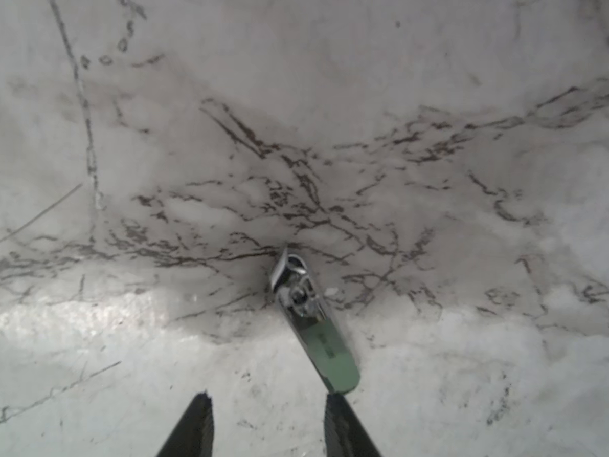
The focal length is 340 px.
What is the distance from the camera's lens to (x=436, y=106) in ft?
0.337

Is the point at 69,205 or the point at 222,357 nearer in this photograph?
the point at 69,205

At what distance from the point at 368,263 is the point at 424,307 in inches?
1.09

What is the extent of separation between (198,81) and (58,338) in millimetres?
83

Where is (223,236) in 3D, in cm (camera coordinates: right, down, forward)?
(-2.5, 0.2, 10.0)

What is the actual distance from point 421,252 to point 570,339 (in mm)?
79

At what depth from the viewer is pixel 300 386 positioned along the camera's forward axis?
0.410 feet

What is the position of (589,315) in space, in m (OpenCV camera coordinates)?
(0.108, 0.031, 0.144)

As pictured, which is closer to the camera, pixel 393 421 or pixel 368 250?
pixel 368 250

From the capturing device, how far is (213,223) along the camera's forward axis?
9.9 centimetres

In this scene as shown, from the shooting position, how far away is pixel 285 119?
3.70 inches

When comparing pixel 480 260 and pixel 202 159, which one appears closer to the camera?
pixel 202 159

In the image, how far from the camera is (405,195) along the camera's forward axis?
110 millimetres

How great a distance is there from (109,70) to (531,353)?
6.73 inches

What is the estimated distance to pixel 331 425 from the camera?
3.69 inches

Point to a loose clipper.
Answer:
(316, 327)

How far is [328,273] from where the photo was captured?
0.112 m

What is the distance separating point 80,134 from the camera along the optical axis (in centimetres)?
8.3
